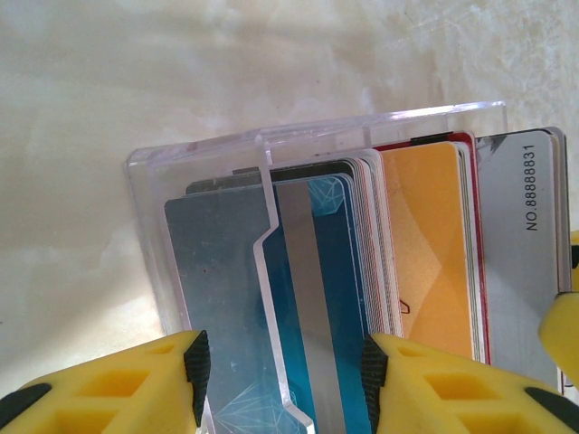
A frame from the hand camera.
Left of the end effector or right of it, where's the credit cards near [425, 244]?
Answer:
Right
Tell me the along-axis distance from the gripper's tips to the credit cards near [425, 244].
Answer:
Around 0.022 m
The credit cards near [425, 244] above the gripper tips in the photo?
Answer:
Yes
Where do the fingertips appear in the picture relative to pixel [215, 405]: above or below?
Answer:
Above
